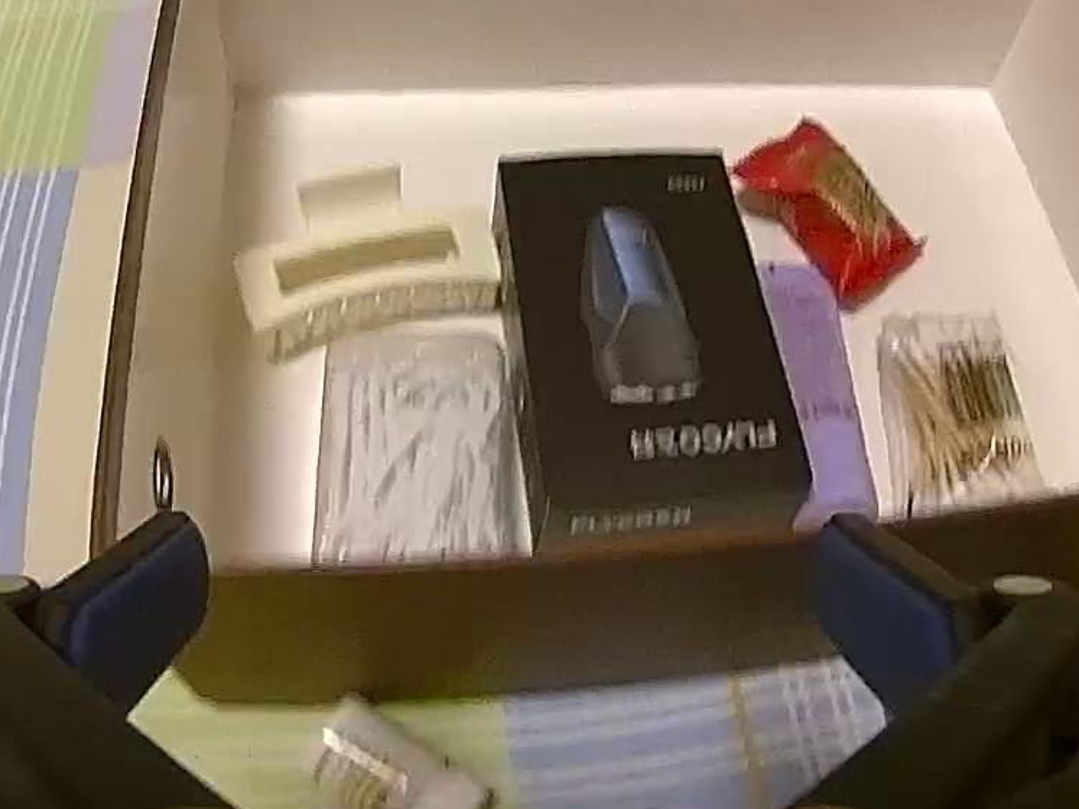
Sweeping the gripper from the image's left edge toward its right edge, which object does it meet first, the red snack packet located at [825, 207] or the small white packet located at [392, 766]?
the small white packet
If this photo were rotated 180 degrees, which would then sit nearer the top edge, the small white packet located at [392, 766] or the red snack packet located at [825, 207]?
the small white packet
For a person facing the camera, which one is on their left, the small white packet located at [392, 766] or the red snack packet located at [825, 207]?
the red snack packet
